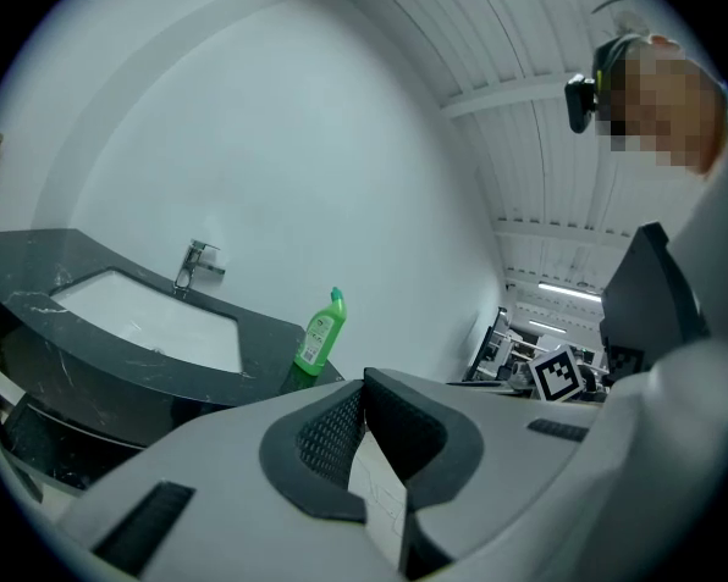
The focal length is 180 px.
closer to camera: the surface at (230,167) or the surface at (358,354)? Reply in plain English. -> The closer one is the surface at (230,167).
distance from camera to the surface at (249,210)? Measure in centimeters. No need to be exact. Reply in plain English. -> Roughly 57cm from the viewpoint.
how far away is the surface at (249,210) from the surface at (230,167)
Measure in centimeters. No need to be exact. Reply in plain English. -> ~17cm
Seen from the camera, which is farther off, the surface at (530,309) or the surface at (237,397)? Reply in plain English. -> The surface at (530,309), by depth.
